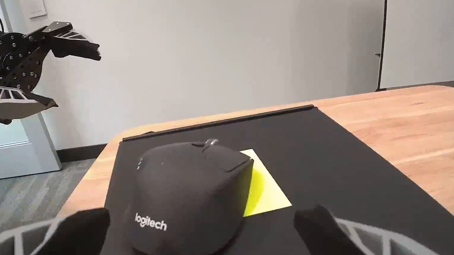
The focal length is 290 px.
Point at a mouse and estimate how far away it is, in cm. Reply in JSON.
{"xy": [188, 205], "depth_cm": 14.5}
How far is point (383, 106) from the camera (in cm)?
63.7
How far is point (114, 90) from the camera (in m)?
1.950
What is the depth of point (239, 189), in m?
0.168
